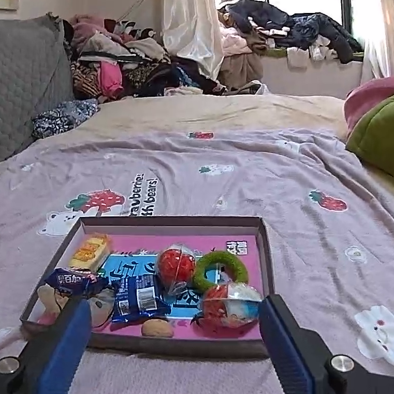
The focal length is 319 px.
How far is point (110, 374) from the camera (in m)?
0.306
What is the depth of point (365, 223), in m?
0.480
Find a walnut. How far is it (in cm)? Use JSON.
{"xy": [155, 328], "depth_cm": 32.6}
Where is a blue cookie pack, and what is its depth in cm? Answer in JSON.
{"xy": [74, 282], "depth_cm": 35.5}
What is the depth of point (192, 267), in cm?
38.8
